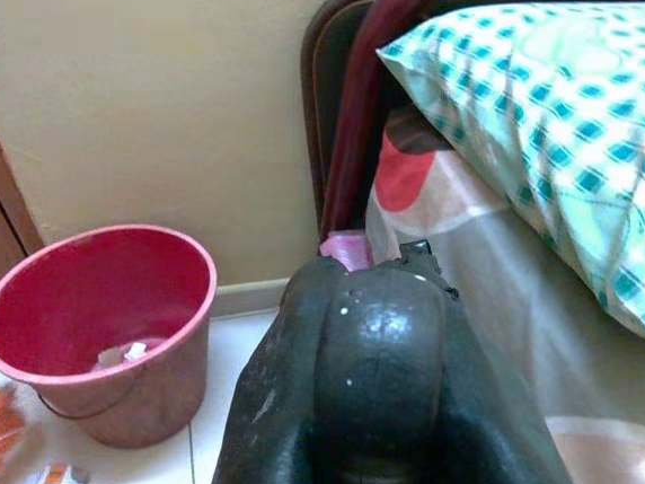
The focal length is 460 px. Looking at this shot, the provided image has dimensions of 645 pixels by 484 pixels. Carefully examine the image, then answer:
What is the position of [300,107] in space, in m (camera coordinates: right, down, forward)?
(-0.031, -0.192, 0.658)

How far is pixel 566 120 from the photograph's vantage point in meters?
0.325

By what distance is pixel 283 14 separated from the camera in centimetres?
57.0

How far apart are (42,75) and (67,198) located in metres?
0.186

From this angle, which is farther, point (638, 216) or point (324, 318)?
point (638, 216)

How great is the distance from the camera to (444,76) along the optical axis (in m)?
0.424

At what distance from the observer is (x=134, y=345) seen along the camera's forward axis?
813 mm

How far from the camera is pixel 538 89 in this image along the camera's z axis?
0.348 m

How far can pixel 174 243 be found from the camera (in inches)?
28.26

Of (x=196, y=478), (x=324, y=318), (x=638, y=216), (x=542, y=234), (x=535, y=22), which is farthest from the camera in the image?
(x=196, y=478)

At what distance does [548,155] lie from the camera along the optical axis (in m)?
0.323

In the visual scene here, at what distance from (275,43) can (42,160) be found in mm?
359

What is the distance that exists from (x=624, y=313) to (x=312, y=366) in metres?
0.265

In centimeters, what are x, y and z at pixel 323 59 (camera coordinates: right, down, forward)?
(0.1, -22.9, 57.5)

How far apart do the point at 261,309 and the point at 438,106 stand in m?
0.581

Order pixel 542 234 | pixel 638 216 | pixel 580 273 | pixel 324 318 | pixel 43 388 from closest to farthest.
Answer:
pixel 324 318 → pixel 638 216 → pixel 580 273 → pixel 542 234 → pixel 43 388

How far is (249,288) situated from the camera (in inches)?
34.19

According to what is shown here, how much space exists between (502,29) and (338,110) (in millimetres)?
259

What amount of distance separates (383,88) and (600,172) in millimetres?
288

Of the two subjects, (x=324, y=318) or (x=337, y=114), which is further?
(x=337, y=114)

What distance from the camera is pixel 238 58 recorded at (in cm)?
59.5

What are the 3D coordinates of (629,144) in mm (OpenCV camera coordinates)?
(203, -64, 297)

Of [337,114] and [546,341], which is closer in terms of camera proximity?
[546,341]
